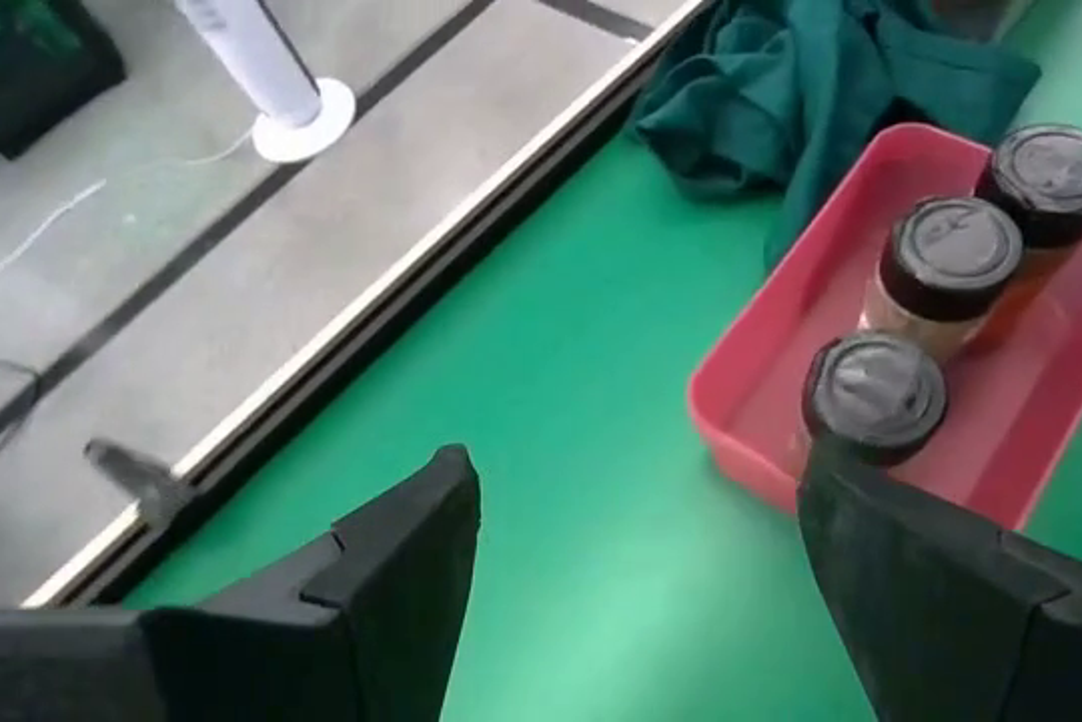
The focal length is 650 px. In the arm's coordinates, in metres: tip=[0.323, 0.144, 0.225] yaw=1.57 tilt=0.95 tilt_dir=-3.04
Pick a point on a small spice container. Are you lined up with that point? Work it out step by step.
Small spice container: pixel (952, 251)
Going straight down, the gripper lands at: (672, 679)
Gap right in the image ≈ 0.112 m
Gap up in the image ≈ 0.116 m
Image right, in the arm's axes = (cos(yaw), sin(yaw)) = (cos(1.57), sin(1.57)) = (0.001, 1.000)
Image up, in the arm's axes = (-sin(yaw), cos(yaw)) = (-1.000, 0.001)
Move = gap right · image right + gap up · image up = 0.112 · (0.001, 1.000) + 0.116 · (-1.000, 0.001) = (-0.116, 0.112) m
Target = tip + move = (0.323, 0.144) + (-0.116, 0.112) = (0.207, 0.256) m
Length of the move = √((-0.116)² + 0.112²) = 0.161 m
Lined up (within 0.02 m)? 0.161 ≥ 0.02, so no
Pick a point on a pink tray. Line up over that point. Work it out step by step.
Pink tray: pixel (1022, 388)
Going straight down, the gripper lands at: (672, 679)
Gap right in the image ≈ 0.176 m
Gap up in the image ≈ 0.117 m
Image right, in the arm's axes = (cos(yaw), sin(yaw)) = (cos(1.57), sin(1.57)) = (0.001, 1.000)
Image up, in the arm's axes = (-sin(yaw), cos(yaw)) = (-1.000, 0.001)
Move = gap right · image right + gap up · image up = 0.176 · (0.001, 1.000) + 0.117 · (-1.000, 0.001) = (-0.117, 0.176) m
Target = tip + move = (0.323, 0.144) + (-0.117, 0.176) = (0.206, 0.320) m
Length of the move = √((-0.117)² + 0.176²) = 0.211 m
Lined up before the move (within 0.02 m)? 0.211 ≥ 0.02, so no
